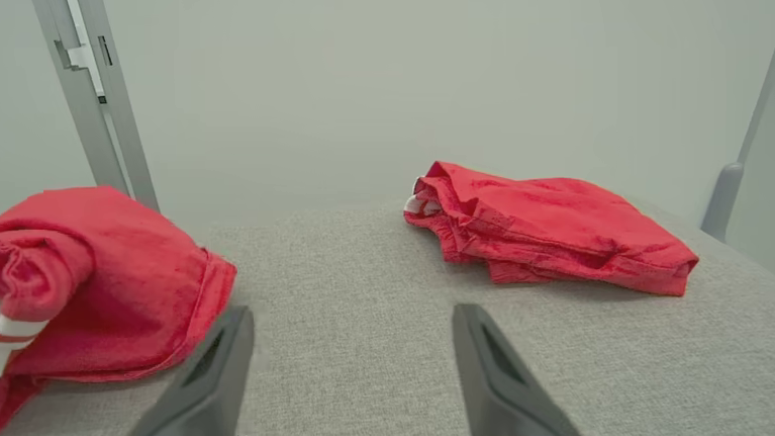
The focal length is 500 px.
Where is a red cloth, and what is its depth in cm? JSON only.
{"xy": [552, 229], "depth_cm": 30.9}
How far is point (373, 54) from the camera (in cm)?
67.2
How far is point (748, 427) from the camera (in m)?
0.225
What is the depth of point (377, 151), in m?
0.743
